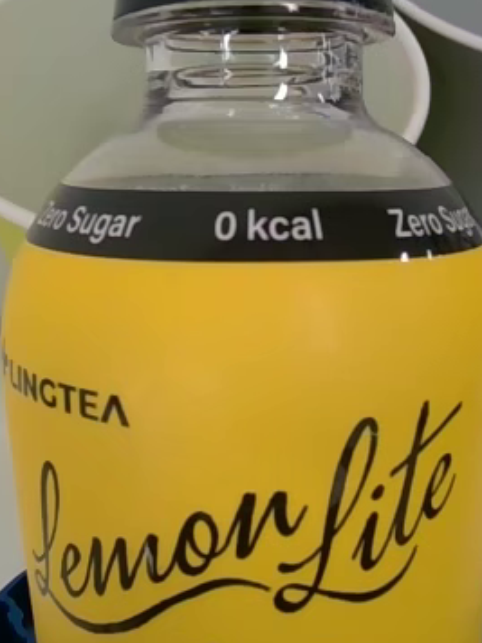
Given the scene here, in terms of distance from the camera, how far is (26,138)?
35.7cm

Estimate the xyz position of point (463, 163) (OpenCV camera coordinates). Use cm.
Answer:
(11.7, -8.3, 36.9)

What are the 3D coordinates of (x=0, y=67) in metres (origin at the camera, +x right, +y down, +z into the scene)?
(-0.111, -0.117, 0.331)

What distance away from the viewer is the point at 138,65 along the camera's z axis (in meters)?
0.386

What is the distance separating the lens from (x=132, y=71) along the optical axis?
38.7 cm

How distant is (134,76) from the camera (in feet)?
1.276

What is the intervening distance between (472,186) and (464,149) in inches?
1.06

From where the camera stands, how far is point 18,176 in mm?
355

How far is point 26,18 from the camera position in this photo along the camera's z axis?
0.337m

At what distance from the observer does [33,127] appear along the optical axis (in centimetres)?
36.0

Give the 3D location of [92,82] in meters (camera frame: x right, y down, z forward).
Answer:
(-0.078, -0.127, 0.377)

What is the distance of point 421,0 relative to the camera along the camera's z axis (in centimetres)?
43.1

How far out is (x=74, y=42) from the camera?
0.358 meters
